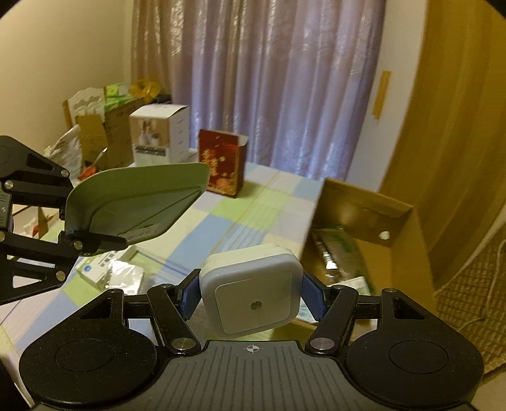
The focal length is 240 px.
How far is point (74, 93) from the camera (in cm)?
115.5
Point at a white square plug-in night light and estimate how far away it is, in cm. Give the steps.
Location: (251, 297)
Endpoints: (202, 300), (302, 279)
Size in pixels = √((302 - 202)² + (300 - 279)²) = 102 px
Actual size ≈ 5.6 cm
Distance = focal length × actual size / size in pixels = 240 × 5.6 / 102 = 13.2 cm
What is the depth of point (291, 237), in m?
0.503
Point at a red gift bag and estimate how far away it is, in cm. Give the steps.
Location: (221, 164)
Endpoints: (199, 161), (244, 166)
Size in pixels = √((244 - 199)² + (166 - 161)²) = 45 px
Actual size ≈ 11.0 cm
Distance = focal length × actual size / size in pixels = 240 × 11.0 / 45 = 58.7 cm
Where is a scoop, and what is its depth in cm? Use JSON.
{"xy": [136, 202], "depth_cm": 14.1}
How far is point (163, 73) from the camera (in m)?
1.461
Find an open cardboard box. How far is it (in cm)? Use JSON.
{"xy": [398, 250], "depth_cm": 43.8}
